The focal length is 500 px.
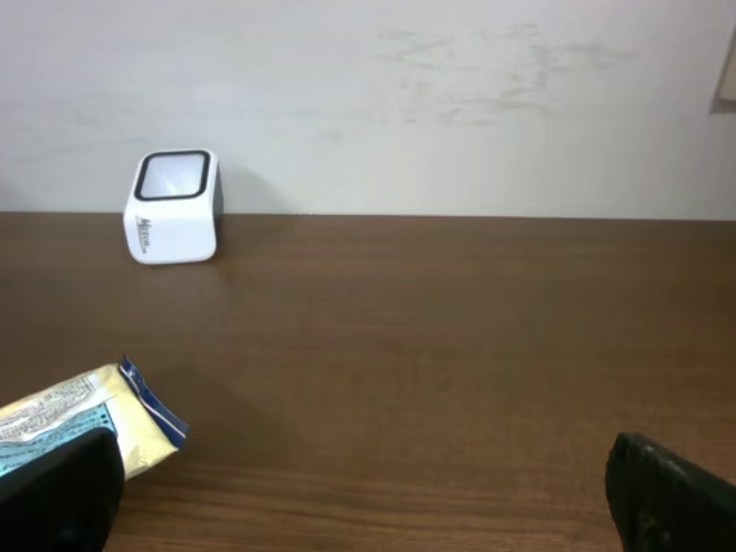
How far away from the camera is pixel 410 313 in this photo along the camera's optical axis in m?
0.44

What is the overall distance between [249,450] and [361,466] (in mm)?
71

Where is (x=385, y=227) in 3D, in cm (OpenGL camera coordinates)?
(2.1, 5.8, -59.8)

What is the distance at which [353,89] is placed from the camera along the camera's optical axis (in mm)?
554

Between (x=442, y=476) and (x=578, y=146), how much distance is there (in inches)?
16.96

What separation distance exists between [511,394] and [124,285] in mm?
374

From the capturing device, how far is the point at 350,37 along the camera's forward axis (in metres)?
0.53

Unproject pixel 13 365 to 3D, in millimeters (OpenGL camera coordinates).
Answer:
(-278, -70, -383)

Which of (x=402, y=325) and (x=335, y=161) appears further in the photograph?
(x=335, y=161)

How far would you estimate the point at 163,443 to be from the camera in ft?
0.82

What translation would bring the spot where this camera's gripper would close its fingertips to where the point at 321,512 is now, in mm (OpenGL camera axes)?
(-24, -95, -176)

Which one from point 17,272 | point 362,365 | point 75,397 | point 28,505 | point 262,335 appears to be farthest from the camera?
point 17,272

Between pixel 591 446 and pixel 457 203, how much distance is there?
365mm

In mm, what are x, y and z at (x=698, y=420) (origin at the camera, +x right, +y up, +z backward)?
(216, -95, -326)

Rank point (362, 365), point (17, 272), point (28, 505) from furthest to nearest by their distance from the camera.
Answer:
point (17, 272)
point (362, 365)
point (28, 505)

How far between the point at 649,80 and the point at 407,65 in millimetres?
258

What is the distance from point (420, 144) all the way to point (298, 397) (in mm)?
350

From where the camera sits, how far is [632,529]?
0.285 feet

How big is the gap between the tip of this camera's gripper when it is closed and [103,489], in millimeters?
47

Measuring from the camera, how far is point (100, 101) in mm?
581

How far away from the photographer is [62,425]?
0.27 m

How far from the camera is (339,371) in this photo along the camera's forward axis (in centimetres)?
37.2

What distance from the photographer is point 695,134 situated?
55.1 centimetres

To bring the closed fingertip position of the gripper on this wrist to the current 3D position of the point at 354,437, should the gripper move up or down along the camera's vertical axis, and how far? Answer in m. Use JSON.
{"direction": "down", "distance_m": 0.068}

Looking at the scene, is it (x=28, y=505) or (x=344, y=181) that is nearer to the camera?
(x=28, y=505)

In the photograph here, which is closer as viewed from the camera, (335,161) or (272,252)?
(272,252)

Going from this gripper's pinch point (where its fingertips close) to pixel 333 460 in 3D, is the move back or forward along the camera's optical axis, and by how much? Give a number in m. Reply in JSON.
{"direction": "forward", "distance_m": 0.207}
